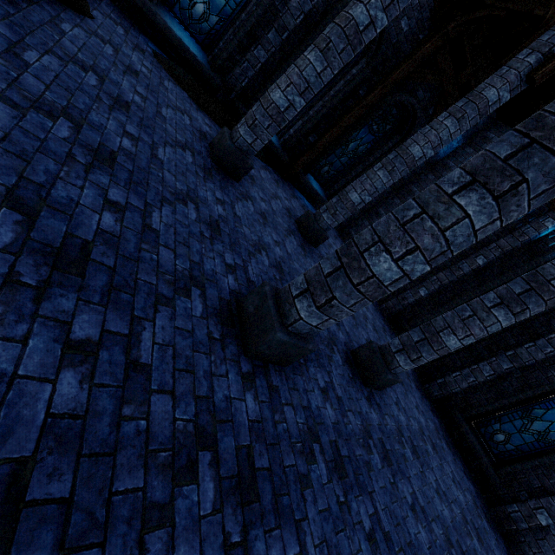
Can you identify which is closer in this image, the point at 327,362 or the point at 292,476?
the point at 292,476

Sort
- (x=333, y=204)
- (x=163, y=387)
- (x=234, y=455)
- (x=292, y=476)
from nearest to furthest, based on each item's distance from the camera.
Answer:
(x=163, y=387), (x=234, y=455), (x=292, y=476), (x=333, y=204)

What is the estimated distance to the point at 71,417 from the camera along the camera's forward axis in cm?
151

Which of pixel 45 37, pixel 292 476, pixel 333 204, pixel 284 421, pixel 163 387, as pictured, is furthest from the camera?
pixel 333 204

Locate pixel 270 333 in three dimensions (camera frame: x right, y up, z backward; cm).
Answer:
(-6, -56, -275)

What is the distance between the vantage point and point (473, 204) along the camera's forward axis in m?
2.11

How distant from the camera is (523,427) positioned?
7.25 meters

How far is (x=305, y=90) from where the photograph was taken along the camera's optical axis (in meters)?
4.81

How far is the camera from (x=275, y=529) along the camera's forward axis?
209cm

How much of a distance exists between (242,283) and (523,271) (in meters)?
9.15

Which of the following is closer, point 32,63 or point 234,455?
point 234,455

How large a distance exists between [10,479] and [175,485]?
2.75 ft

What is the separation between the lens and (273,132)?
5227mm

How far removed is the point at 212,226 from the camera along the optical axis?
394 cm

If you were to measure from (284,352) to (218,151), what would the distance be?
4.05 m

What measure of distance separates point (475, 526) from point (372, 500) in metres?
4.22

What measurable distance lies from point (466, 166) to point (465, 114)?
5.05m

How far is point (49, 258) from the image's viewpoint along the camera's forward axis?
74.8 inches

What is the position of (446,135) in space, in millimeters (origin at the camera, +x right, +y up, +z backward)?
(3720, 3127, -6121)

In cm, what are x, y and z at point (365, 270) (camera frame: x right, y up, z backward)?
(78, 6, -245)

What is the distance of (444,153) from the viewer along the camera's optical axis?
433 inches

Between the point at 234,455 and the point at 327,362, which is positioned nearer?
the point at 234,455

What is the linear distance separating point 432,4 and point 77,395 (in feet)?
36.2
